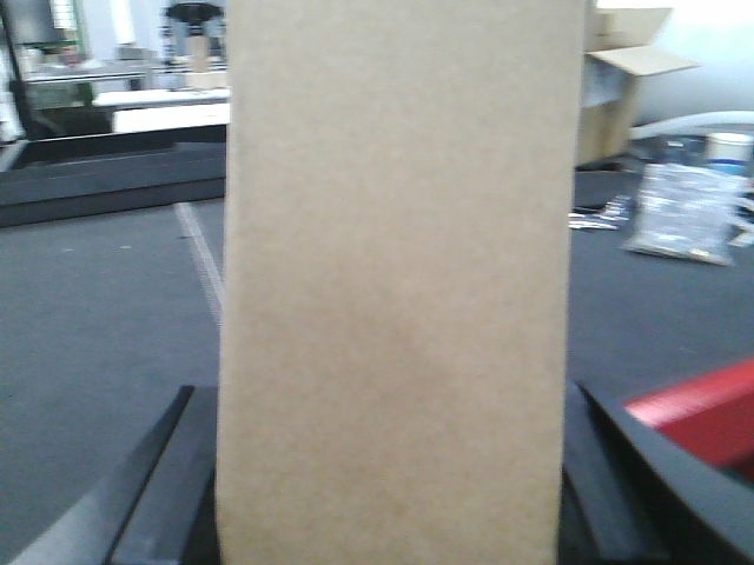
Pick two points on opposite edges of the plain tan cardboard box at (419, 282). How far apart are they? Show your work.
True size ~ 4.8 cm
Endpoints: (225, 278), (567, 286)
Apparent size = sqrt((567 - 225)**2 + (286 - 278)**2) = 342 px
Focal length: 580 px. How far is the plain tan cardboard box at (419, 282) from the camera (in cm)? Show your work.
Depth = focal length * true size / apparent size = 580 * 4.8 / 342 = 8.1 cm
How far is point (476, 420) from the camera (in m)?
0.081
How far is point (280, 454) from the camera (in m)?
0.081
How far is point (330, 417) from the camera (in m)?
0.081
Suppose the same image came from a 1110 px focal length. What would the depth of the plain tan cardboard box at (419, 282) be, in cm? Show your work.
Depth = focal length * true size / apparent size = 1110 * 4.8 / 342 = 15.6 cm
